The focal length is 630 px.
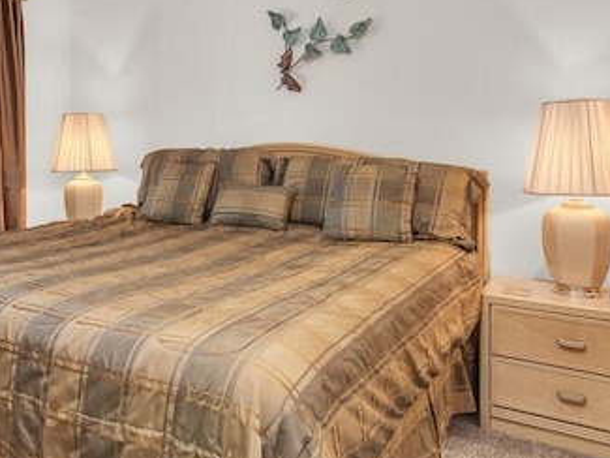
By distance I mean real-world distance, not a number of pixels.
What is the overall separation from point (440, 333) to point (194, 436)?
1.14m

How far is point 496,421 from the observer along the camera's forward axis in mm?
2794

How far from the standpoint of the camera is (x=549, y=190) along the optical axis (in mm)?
2666

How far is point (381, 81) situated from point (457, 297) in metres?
1.32

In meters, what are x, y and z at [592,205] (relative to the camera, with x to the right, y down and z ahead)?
(1.15, -0.12, 2.87)

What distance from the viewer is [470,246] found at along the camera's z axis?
2.96 m

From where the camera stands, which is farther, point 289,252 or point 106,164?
point 106,164

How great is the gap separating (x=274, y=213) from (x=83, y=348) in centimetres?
172

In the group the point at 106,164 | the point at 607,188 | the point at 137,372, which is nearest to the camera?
the point at 137,372

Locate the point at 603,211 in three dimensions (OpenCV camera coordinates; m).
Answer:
(1.21, -0.10, 2.89)

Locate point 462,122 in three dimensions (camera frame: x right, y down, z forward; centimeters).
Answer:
(75, -53, 324)

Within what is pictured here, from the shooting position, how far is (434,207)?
116 inches

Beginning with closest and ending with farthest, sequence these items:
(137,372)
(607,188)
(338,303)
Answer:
(137,372)
(338,303)
(607,188)

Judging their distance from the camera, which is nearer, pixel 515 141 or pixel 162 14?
pixel 515 141

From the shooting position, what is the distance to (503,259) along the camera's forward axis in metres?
3.24

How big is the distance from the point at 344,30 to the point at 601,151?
4.70ft

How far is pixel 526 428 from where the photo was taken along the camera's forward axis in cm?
275

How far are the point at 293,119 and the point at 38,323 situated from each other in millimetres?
2281

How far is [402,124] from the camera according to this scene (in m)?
3.37

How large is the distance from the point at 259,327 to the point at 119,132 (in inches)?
118

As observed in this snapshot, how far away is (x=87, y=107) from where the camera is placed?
426 centimetres

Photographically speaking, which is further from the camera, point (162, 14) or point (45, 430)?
point (162, 14)

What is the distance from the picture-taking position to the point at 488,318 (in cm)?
276
